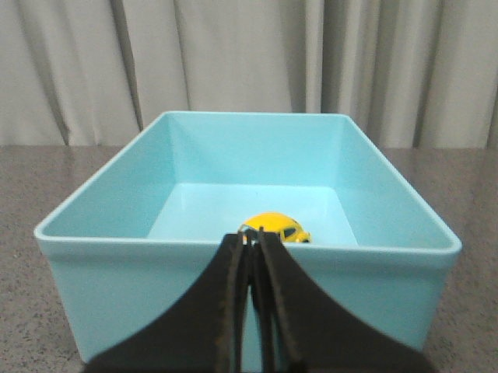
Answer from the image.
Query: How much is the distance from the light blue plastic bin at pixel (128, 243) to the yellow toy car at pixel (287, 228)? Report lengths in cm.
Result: 17.5cm.
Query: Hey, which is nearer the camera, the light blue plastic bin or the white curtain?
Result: The light blue plastic bin.
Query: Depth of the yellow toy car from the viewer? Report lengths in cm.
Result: 35.1cm.
